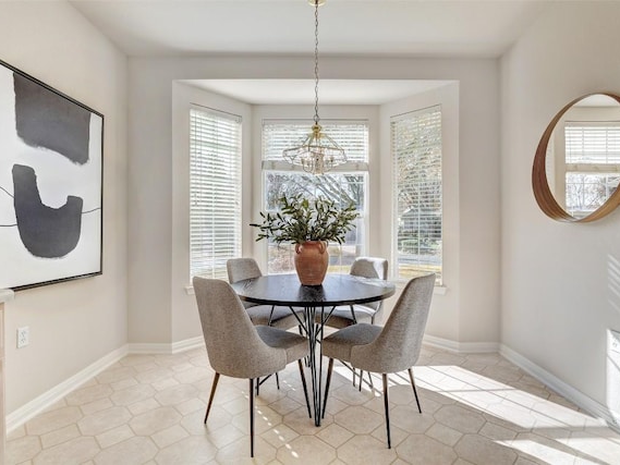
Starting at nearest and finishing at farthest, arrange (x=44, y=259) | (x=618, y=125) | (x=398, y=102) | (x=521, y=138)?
(x=618, y=125) < (x=44, y=259) < (x=521, y=138) < (x=398, y=102)

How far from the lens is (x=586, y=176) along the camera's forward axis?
81.3 inches

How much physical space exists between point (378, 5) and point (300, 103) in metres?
1.46

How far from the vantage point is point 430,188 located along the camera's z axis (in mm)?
3376

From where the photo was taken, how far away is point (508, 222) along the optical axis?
9.82 feet

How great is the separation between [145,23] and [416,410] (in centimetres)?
350

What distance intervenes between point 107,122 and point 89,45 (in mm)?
583

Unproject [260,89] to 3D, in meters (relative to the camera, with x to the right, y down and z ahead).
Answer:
(-0.49, -1.43, 3.39)

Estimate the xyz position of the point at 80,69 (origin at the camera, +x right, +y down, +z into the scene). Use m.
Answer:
(-1.74, -1.24, 2.61)

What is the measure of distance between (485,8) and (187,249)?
10.5 feet

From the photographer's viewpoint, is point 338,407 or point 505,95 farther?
point 505,95

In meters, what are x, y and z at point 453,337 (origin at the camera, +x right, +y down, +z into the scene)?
(1.38, 1.00, 3.18)

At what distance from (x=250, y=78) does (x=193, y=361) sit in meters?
2.63

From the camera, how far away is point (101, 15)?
8.68 ft

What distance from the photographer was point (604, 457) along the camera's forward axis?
1662 millimetres

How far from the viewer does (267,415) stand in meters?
2.12

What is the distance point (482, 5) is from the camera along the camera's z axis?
2460 millimetres

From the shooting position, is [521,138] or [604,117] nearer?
[604,117]

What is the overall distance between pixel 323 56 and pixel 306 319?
7.90 ft

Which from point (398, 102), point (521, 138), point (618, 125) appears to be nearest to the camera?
point (618, 125)

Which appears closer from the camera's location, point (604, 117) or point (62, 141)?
point (604, 117)

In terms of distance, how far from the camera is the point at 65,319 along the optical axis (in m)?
2.48

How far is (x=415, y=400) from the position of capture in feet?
7.36
